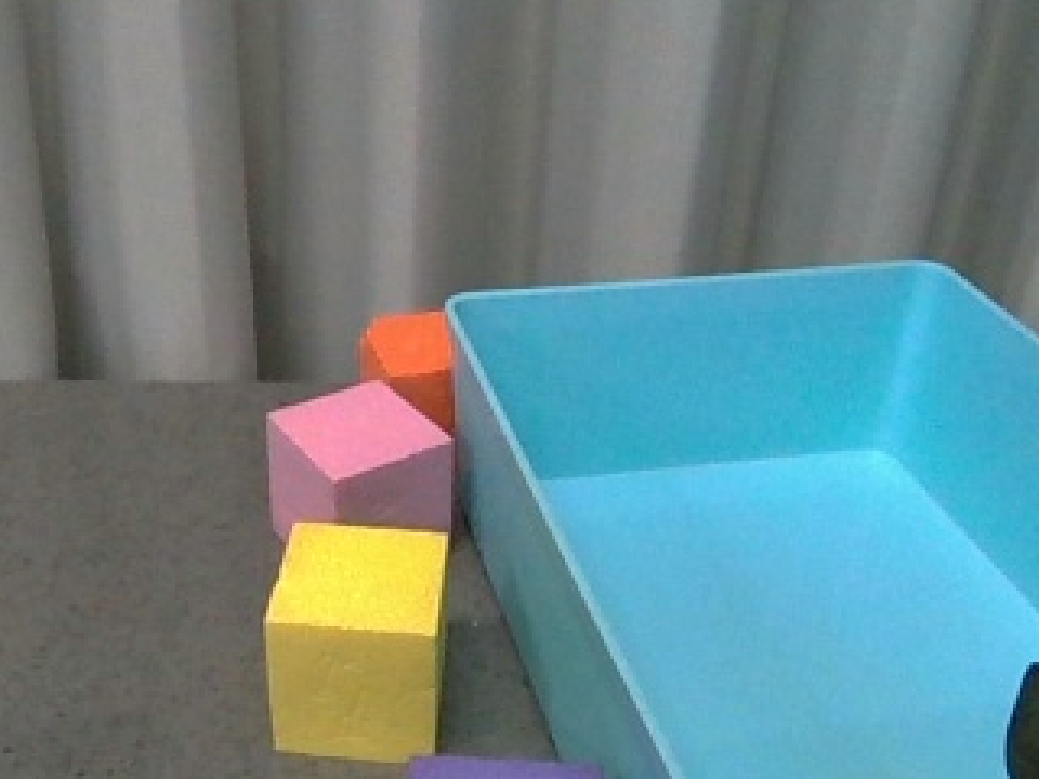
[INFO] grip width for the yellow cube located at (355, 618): 57 millimeters.
